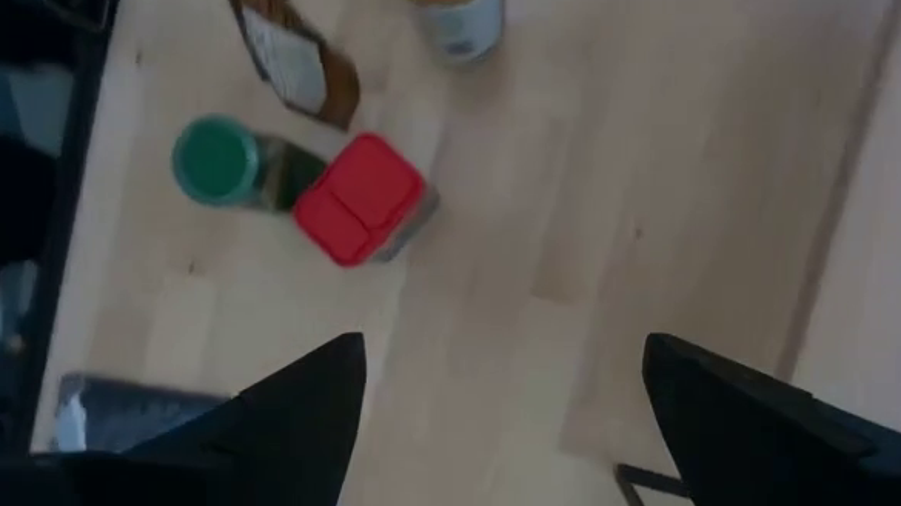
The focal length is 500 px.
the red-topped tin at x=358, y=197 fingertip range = 6.8 in.
